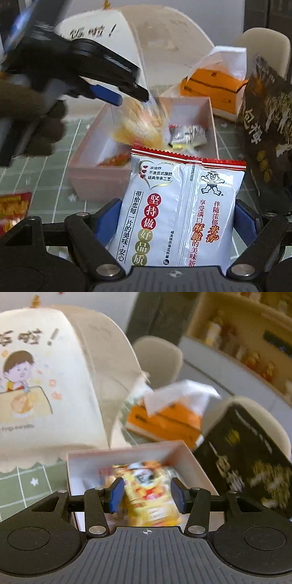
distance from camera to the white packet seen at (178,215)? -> Roughly 10.9 cm from the viewpoint.
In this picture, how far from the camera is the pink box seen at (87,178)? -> The pink box seen at (87,178) sits about 28.7 cm away.
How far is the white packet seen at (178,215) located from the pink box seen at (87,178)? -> ~20.0 cm
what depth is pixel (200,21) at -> That's 177.3 cm.
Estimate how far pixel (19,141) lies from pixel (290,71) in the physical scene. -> ~149.7 cm
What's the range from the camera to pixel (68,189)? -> Somewhere near 34.3 cm.
